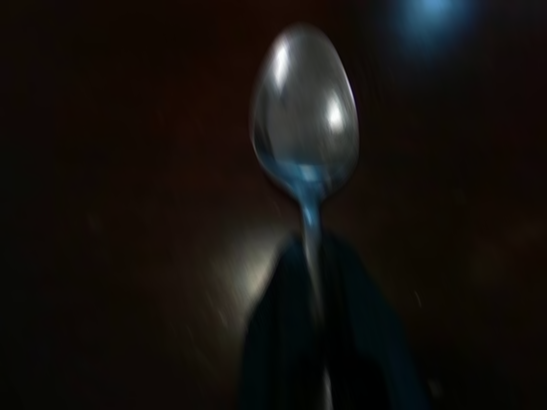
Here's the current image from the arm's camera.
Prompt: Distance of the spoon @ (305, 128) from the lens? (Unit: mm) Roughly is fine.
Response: Approximately 115 millimeters.

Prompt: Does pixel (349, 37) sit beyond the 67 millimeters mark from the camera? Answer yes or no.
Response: Yes

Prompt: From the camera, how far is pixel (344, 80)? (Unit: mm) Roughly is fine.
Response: That's 117 millimeters.

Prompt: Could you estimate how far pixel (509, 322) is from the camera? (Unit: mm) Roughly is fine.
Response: Roughly 101 millimeters.

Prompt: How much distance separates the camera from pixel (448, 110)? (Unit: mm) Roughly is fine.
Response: Roughly 130 millimeters.

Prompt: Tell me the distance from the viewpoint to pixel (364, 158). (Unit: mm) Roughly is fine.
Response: I'd estimate 124 millimeters.

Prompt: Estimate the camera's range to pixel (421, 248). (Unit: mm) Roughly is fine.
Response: I'd say 111 millimeters.

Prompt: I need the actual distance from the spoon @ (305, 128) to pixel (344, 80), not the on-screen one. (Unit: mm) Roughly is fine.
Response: About 22 millimeters, straight-line.

